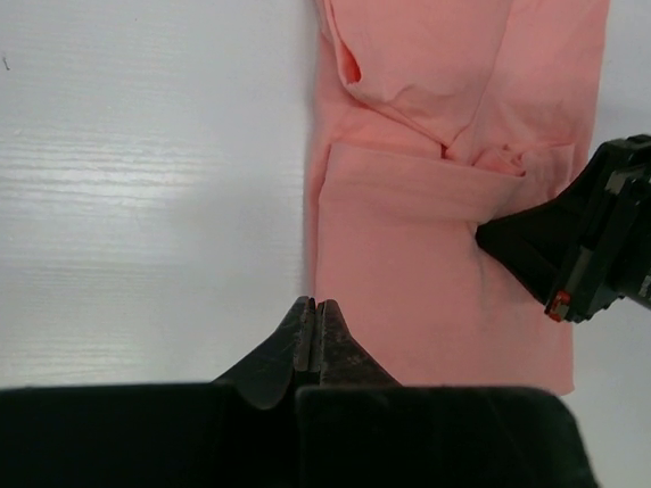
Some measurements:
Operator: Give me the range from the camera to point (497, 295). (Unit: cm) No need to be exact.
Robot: 32 centimetres
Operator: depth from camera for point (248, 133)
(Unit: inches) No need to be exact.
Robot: 11 inches
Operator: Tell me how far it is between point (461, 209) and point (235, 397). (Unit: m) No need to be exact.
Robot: 0.29 metres
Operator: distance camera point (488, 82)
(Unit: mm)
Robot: 307 millimetres
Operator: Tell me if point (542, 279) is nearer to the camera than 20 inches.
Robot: yes
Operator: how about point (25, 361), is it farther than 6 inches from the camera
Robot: yes
